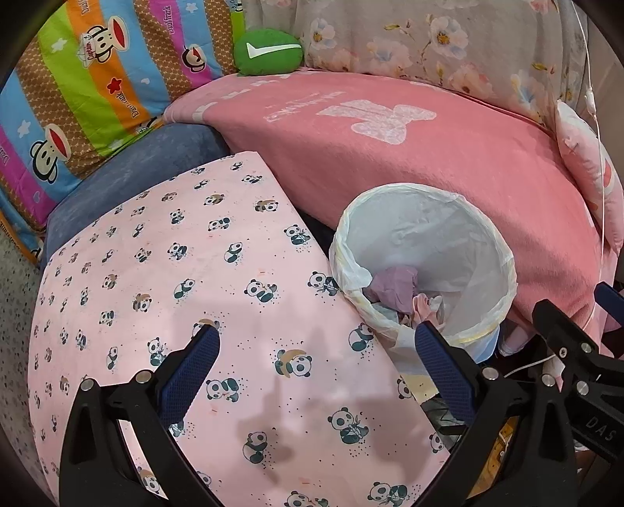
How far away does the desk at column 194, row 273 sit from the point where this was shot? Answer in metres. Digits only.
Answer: 0.280
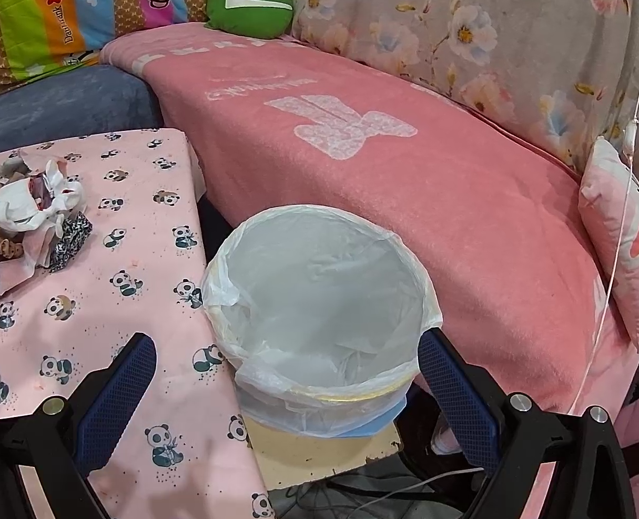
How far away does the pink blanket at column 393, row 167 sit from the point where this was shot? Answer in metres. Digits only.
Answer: 0.481
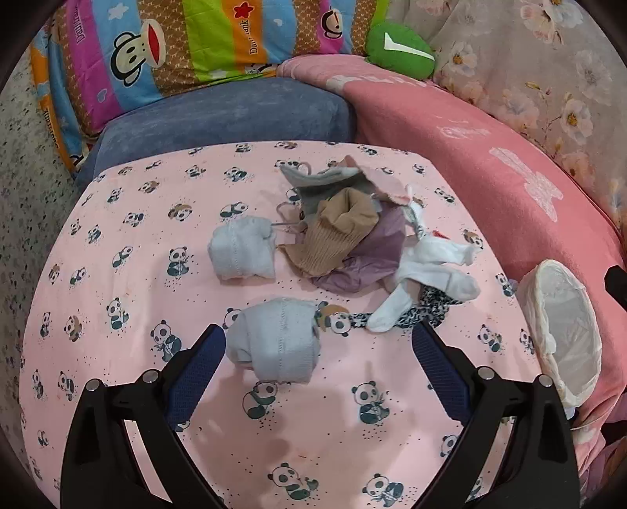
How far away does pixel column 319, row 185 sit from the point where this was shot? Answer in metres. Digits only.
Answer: 0.203
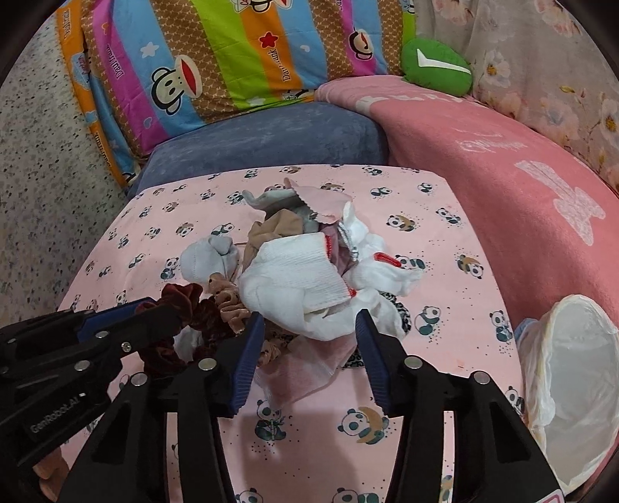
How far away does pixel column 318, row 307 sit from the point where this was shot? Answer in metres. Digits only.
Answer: 0.137
